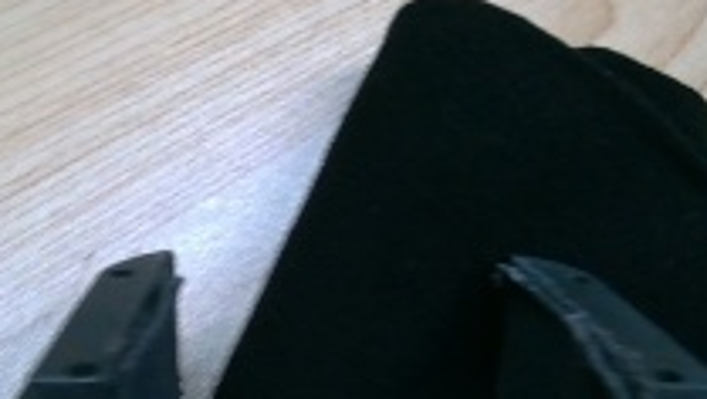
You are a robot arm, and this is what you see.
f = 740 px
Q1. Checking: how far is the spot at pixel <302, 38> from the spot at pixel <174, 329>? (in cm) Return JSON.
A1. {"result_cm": 8}

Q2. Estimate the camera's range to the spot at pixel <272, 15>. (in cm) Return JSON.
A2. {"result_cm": 15}

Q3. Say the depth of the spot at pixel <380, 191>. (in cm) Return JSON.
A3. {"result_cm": 10}

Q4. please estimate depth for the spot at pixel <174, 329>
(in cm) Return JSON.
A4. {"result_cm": 9}

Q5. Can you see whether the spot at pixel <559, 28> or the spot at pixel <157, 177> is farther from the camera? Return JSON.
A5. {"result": "spot at pixel <559, 28>"}

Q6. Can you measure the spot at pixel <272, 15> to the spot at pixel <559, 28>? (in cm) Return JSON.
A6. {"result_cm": 6}

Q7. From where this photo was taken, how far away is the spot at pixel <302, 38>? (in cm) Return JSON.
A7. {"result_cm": 15}

